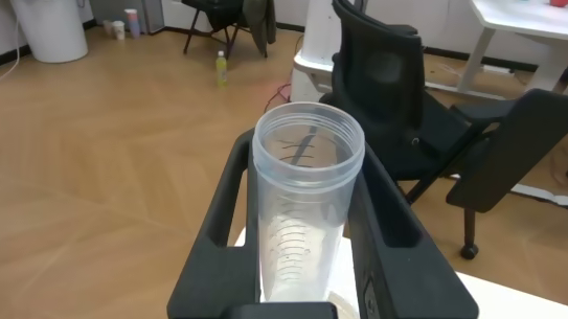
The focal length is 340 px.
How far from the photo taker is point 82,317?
0.957 metres

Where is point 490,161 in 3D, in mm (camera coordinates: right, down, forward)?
(468, 5, 782)

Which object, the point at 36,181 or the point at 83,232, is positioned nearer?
the point at 83,232

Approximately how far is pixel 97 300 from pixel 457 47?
9.888 feet

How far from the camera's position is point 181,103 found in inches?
75.19

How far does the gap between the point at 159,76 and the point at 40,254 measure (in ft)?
4.416

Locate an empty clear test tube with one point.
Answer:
(302, 209)

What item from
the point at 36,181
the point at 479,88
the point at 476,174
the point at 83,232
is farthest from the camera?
the point at 479,88

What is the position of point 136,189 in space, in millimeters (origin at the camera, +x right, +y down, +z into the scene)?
(-607, 125, 1367)

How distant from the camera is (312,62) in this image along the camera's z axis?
1795 millimetres

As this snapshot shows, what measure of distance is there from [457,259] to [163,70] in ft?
6.479

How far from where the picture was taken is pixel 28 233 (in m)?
1.160

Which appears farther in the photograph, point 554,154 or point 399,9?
point 399,9

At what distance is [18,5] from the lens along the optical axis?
1962mm

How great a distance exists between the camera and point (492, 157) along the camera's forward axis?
775mm

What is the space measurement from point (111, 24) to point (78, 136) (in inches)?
54.09

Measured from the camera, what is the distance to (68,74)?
81.93 inches

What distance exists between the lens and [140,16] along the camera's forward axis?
2.611 metres
